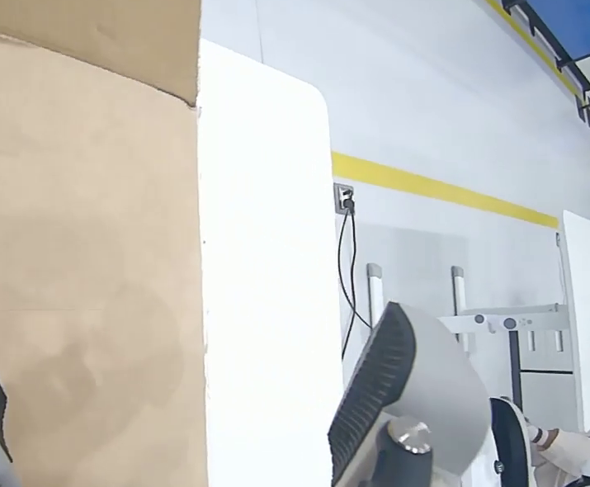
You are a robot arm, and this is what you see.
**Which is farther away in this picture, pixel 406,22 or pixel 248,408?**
It's pixel 406,22.

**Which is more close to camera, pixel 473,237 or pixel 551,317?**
Pixel 551,317 is closer.

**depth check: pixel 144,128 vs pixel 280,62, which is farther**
That's pixel 280,62.

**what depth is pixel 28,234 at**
16cm, roughly.

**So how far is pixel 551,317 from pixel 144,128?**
Straight line: 153cm.

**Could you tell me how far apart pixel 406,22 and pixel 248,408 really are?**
Just about 241cm.

